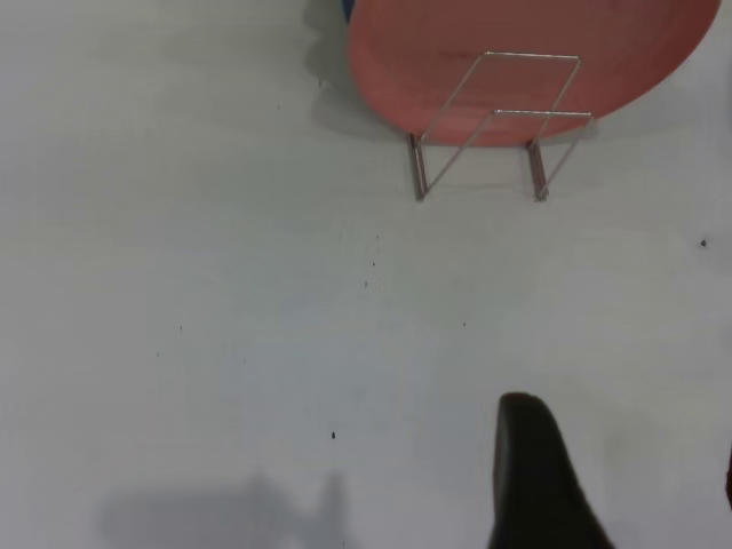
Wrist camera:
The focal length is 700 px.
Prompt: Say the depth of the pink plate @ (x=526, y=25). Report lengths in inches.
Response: 14.7 in

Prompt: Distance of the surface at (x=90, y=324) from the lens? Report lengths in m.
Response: 0.368 m

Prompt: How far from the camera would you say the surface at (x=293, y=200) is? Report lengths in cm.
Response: 41.0 cm

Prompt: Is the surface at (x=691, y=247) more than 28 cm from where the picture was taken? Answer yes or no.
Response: yes

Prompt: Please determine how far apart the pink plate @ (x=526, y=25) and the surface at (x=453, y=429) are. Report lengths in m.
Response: 0.218 m

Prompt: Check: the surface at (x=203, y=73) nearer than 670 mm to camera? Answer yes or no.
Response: yes

